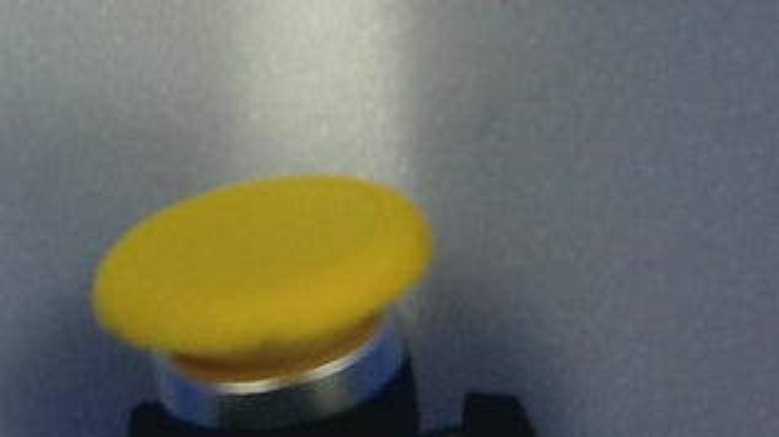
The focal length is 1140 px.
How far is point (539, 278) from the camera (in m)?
0.161
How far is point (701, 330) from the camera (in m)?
0.162
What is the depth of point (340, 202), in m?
0.150
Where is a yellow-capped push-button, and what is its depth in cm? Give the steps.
Position in the image: (261, 278)
Edges: (94, 302), (427, 255)
Span in pixels = √((427 − 94)² + (302 − 255)²) = 336 px
True span ≈ 4.1 cm
Distance from the camera = focal length × true span / span in pixels = 1140 × 4.1 / 336 = 13.9 cm
